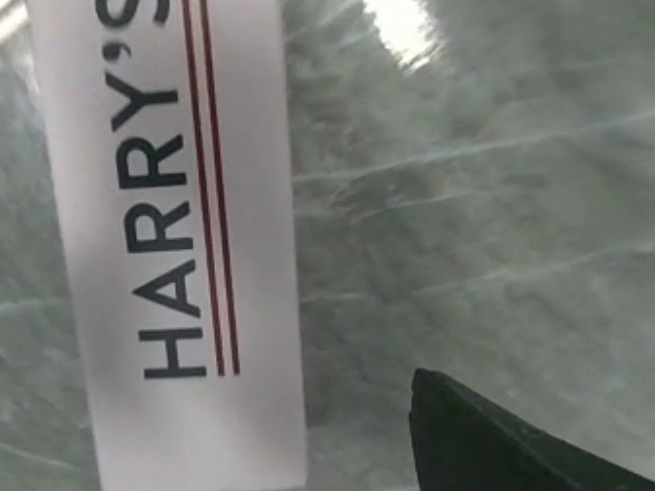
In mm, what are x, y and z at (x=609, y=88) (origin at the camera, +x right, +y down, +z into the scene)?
(72, -41, 213)

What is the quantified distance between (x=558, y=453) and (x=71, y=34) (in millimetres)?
130

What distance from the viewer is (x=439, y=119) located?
0.698 feet

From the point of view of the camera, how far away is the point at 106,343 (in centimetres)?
18.6

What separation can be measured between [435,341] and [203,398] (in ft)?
0.244

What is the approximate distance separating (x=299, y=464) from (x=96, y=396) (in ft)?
0.184

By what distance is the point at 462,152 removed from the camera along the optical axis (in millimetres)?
215

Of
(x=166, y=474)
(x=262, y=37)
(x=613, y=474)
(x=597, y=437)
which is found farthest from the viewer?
(x=597, y=437)

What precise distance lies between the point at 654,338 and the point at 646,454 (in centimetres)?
3.9

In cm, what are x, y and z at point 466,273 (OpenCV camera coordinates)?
(3.9, 0.8, 22.5)

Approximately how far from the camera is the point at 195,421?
19.3cm

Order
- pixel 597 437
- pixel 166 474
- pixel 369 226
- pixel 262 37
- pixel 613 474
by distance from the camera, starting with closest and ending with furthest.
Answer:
pixel 613 474, pixel 262 37, pixel 166 474, pixel 369 226, pixel 597 437

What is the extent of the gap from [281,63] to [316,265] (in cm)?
6.8

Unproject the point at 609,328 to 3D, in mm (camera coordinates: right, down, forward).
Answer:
(80, 24, 232)

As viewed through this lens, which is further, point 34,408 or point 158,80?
point 34,408

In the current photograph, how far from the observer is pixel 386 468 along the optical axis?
240 mm

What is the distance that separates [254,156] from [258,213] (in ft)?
0.044

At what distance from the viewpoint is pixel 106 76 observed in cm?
16.9

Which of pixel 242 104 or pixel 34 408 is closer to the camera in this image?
pixel 242 104

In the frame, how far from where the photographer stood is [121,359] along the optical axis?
18.7cm

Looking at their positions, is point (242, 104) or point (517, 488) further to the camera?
point (242, 104)

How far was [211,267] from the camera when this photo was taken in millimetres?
183

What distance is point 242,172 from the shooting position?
0.582 ft
